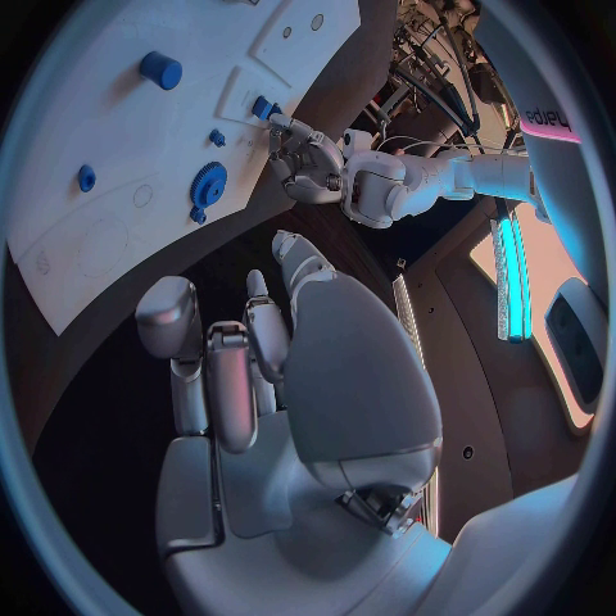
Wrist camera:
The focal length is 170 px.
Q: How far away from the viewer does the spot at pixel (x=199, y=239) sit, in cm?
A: 31.5
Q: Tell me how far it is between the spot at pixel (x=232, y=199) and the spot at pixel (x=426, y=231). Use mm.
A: 3209
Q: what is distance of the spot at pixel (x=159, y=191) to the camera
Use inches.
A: 5.7
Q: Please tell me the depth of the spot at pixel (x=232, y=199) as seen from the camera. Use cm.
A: 31.3
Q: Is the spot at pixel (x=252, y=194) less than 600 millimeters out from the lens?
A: yes
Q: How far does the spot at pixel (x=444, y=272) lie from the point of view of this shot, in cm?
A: 193.1
